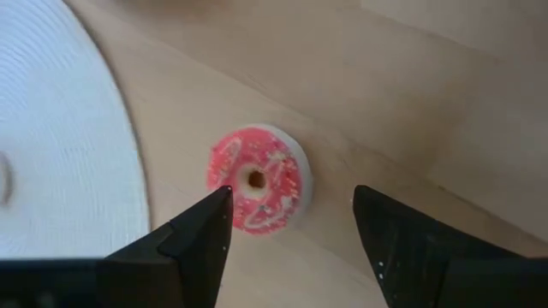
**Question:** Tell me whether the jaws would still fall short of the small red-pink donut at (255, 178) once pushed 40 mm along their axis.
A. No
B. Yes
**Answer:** A. No

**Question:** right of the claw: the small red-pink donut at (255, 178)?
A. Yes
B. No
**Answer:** B. No

